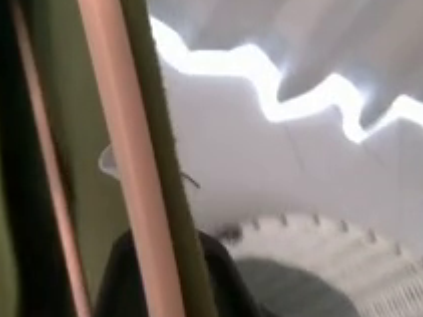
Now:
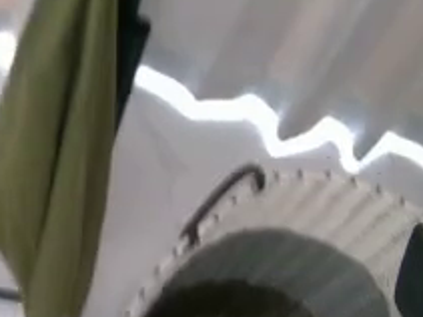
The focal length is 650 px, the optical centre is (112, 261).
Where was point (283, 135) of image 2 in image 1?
[283, 96]
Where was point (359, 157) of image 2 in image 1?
[366, 125]
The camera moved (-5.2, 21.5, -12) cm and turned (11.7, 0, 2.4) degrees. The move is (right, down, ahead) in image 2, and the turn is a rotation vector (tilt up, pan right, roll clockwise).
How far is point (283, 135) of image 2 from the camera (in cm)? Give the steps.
Same point in image 1: (283, 96)
Lens distortion: small
Corrected for the turn = (283, 96) rotated by (-11.7, 0, -2.4) degrees = (274, 225)
Parallax in y = 225 - 135 = 90 px
Pixels from centre = 225 - 261 = -36 px
Depth = (focal length * move down - pixels from centre * move ahead) / parallax = (650 * 21.5 - (-36) * (-12)) / 90 = (13975 - 432) / 90 = 13543 / 90 = 150.5 cm
